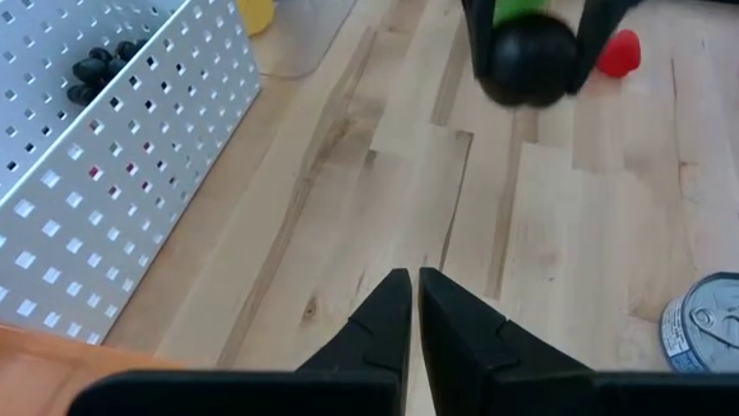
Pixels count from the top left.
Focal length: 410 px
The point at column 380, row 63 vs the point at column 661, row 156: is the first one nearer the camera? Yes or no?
No
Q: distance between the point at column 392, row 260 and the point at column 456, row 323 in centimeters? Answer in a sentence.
My estimate is 23.9 cm.
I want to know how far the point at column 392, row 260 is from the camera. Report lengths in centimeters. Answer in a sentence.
It's about 31.2 cm away.
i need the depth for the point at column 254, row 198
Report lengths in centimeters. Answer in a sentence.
That's 34.8 cm.
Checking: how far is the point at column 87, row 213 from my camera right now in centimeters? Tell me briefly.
24.9 cm, roughly.
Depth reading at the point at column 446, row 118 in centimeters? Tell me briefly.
Roughly 39.0 cm from the viewpoint.
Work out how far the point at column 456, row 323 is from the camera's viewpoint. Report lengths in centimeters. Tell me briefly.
Roughly 7.3 cm from the viewpoint.
